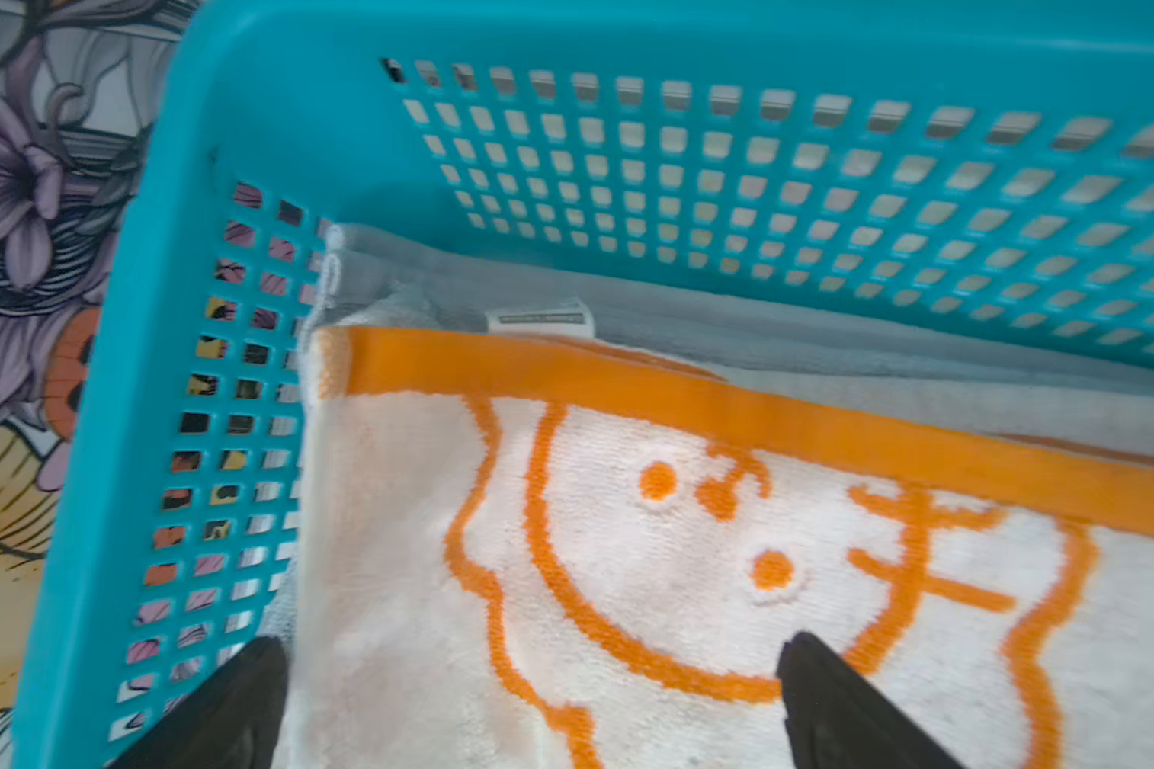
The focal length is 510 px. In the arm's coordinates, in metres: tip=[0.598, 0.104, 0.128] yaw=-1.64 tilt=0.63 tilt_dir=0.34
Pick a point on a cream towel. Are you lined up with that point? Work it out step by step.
Cream towel: at (581, 527)
Going straight down, the gripper lands at: (584, 587)
Offset right in the picture ≈ 0.000 m
Offset up in the picture ≈ 0.016 m
Picture right, in the arm's axes = (cos(yaw), sin(yaw)) = (cos(-1.64), sin(-1.64)) = (-0.069, -0.998)
Picture up, in the arm's axes = (-sin(yaw), cos(yaw)) = (0.998, -0.069)
Move = offset right × picture right + offset up × picture up = 0.000 × (-0.069, -0.998) + 0.016 × (0.998, -0.069) = (0.016, -0.001) m
Target = tip + move = (0.598, 0.104) + (0.016, -0.001) = (0.614, 0.103) m
Length of the move = √(0.016² + (-0.001)²) = 0.016 m
Lined up (within 0.02 m)? 0.016 < 0.02, so yes
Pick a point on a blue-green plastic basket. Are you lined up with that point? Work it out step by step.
Blue-green plastic basket: at (982, 149)
Going straight down, the gripper lands at: (584, 587)
Offset right in the picture ≈ 0.089 m
Offset up in the picture ≈ 0.093 m
Picture right, in the arm's axes = (cos(yaw), sin(yaw)) = (cos(-1.64), sin(-1.64)) = (-0.069, -0.998)
Picture up, in the arm's axes = (-sin(yaw), cos(yaw)) = (0.998, -0.069)
Move = offset right × picture right + offset up × picture up = 0.089 × (-0.069, -0.998) + 0.093 × (0.998, -0.069) = (0.087, -0.095) m
Target = tip + move = (0.598, 0.104) + (0.087, -0.095) = (0.685, 0.009) m
Length of the move = √(0.087² + (-0.095)²) = 0.129 m
Lined up (within 0.02 m)? 0.129 ≥ 0.02, so no
